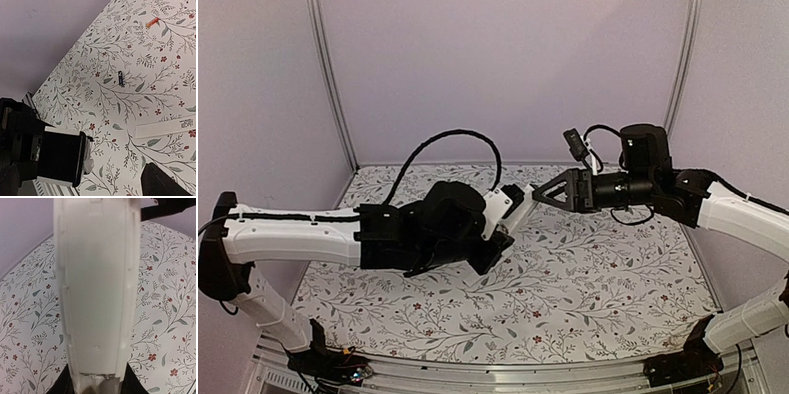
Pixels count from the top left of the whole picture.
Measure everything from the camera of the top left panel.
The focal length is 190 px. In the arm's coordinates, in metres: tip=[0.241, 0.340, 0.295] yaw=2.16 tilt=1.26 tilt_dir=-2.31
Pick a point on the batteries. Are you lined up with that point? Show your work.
Batteries: at (120, 78)
Going straight down, the gripper lands at: (79, 175)
Offset right in the picture ≈ -0.065 m, ignoring height (the point only appears right of the landing spot because of the viewpoint)
Offset up in the picture ≈ 0.303 m
Picture right, in the arm's axes = (cos(yaw), sin(yaw)) = (cos(2.16), sin(2.16)) = (-0.556, 0.831)
Picture up, in the arm's axes = (-sin(yaw), cos(yaw)) = (-0.831, -0.556)
Move = offset right × picture right + offset up × picture up = -0.065 × (-0.556, 0.831) + 0.303 × (-0.831, -0.556) = (-0.216, -0.222) m
New position = tip + move = (0.241, 0.340) + (-0.216, -0.222) = (0.025, 0.118) m
Length of the move = √((-0.216)² + (-0.222)²) = 0.310 m
Lined up (within 0.02 m)? 0.310 ≥ 0.02, so no
